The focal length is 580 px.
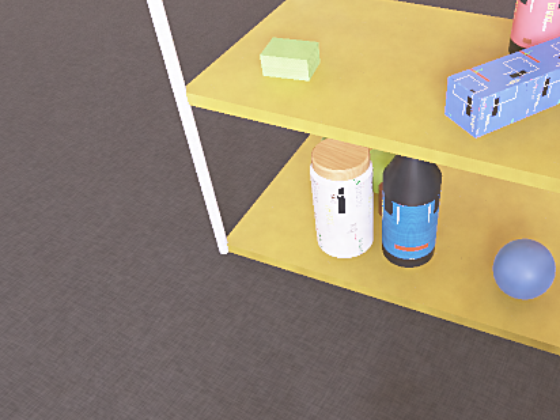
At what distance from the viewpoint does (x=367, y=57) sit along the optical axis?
2.009 feet

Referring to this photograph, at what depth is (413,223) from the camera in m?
0.62

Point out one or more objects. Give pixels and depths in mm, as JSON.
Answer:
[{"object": "box", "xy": [530, 80], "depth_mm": 480}, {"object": "block", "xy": [290, 59], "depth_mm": 580}, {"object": "bottle", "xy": [409, 211], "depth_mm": 610}]

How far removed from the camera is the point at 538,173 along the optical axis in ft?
1.48

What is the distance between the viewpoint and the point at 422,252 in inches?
25.72

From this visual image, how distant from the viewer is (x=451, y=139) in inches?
19.49

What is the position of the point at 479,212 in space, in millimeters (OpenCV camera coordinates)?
(256, 2, 723)

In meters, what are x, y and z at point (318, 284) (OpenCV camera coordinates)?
(0.047, 0.088, 0.686)

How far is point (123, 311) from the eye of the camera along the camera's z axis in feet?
2.27

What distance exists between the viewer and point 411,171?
58.9 cm

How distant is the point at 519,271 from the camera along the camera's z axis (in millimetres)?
574
